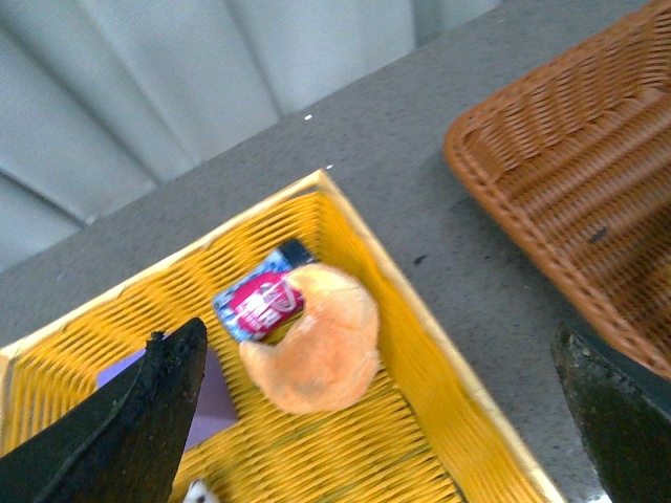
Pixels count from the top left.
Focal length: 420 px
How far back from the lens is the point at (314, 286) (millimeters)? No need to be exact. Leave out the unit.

259

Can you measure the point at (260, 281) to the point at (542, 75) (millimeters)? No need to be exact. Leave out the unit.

250

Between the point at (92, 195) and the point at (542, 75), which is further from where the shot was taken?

point at (92, 195)

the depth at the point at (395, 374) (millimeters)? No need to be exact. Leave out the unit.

279

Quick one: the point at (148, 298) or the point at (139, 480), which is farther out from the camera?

point at (148, 298)

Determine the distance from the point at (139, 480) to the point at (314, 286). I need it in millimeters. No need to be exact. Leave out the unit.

188

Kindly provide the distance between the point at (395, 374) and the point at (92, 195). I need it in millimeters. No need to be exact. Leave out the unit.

320

